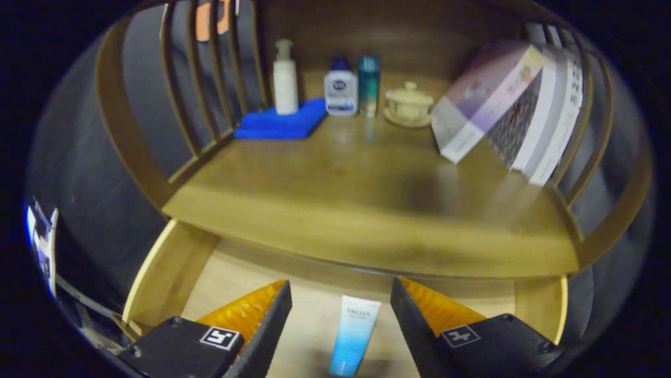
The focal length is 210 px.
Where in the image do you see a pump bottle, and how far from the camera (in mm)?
(285, 78), 333 mm

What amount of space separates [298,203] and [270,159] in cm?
10.8

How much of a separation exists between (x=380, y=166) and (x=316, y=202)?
9.5 centimetres

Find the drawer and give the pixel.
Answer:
[169,275]

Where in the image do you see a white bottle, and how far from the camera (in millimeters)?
[341,88], 334 millimeters

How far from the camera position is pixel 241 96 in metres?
0.33

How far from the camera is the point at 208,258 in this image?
10.67 inches

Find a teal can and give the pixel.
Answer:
(369, 84)

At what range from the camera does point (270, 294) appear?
0.372 ft

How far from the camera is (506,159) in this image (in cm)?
24.1

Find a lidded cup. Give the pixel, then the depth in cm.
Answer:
(408, 103), 29.7 cm

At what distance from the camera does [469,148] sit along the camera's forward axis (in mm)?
228

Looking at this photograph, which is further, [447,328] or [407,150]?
[407,150]

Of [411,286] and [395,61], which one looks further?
[395,61]

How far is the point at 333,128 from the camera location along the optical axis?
34.0 centimetres

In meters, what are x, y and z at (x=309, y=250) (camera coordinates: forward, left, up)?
(0.165, 0.021, -0.057)

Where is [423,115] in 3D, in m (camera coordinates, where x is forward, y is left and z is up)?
(0.313, -0.145, 0.142)

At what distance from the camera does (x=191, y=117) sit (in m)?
0.24

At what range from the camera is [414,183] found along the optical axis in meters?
0.22

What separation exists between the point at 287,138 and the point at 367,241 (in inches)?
9.05

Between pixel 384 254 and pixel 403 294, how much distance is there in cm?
4.6

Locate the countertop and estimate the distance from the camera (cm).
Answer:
[370,190], 21.5 cm
